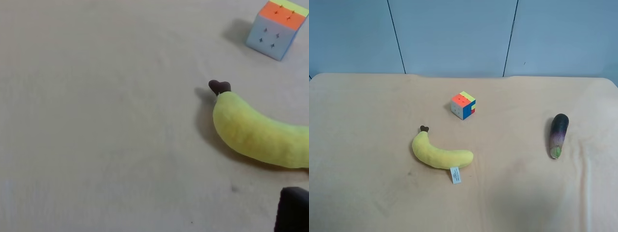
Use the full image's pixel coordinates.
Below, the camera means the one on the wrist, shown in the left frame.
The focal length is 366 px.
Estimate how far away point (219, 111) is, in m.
0.420
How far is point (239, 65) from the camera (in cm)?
51.7
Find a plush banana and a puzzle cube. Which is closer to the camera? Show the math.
Plush banana: pixel (258, 133), depth ≈ 39.0 cm
Puzzle cube: pixel (277, 26), depth ≈ 49.1 cm
Comparison: 39.0 < 49.1
Answer: plush banana
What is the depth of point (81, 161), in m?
0.419
